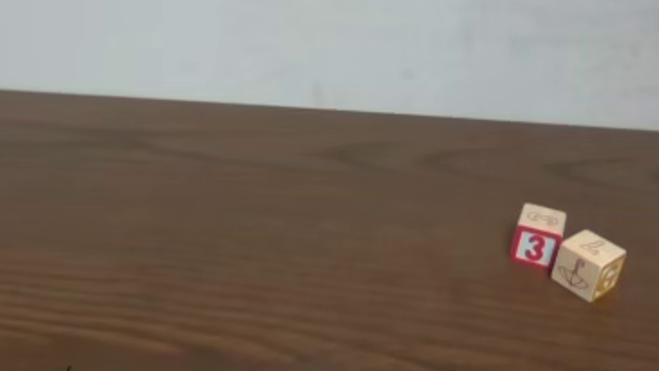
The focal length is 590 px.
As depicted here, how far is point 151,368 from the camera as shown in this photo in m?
0.311

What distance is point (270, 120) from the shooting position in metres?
0.591

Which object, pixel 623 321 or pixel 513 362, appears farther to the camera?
pixel 623 321

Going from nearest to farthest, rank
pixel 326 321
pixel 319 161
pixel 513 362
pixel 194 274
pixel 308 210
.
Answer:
pixel 513 362, pixel 326 321, pixel 194 274, pixel 308 210, pixel 319 161

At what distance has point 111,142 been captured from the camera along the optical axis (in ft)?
1.773

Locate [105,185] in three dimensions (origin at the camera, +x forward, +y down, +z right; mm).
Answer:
(476, 0, -179)

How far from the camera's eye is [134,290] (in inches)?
14.36

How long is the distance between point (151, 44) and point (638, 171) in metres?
0.484

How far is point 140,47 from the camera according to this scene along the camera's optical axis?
0.610 metres

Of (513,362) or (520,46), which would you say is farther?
(520,46)

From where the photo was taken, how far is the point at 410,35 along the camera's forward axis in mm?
576

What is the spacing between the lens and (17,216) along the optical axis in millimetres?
434

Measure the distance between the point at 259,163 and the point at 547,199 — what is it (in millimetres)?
243

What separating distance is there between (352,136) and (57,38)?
32.4 cm

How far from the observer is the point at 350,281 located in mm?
378

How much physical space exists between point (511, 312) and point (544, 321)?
2.0cm

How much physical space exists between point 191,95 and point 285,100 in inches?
3.95

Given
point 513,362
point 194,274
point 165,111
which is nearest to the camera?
point 513,362

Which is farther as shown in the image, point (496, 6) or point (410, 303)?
point (496, 6)

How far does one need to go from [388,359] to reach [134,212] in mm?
228

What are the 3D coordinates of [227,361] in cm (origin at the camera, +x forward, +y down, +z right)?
(31.7, 9.5, -5.5)

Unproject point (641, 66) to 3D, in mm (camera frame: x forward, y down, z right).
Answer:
(568, -116, 305)

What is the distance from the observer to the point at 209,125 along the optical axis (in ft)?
1.895
